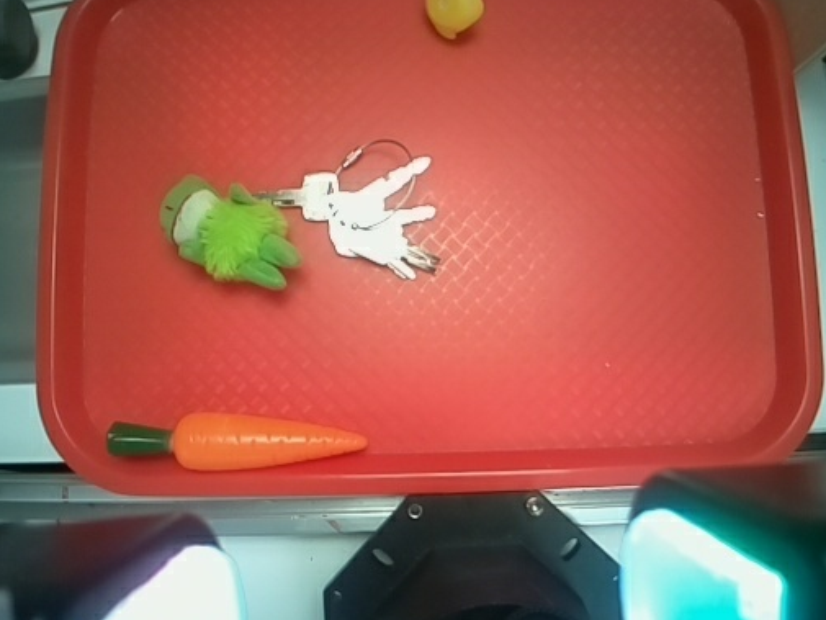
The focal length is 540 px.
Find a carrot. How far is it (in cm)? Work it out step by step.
Position in the image: (242, 439)
Endpoints: (107, 441), (365, 441)
Span in pixels = 365 - 107 = 258 px
True span ≈ 12.7 cm
Depth = focal length * true span / span in pixels = 540 * 12.7 / 258 = 26.6 cm
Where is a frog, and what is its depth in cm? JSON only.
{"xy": [228, 233], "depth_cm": 25.4}
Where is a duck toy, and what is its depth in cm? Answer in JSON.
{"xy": [452, 2], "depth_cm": 28.0}
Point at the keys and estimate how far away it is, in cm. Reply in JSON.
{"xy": [373, 223], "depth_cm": 28.7}
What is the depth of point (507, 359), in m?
0.287
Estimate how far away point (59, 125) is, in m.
0.276
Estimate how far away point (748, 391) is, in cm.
29.1
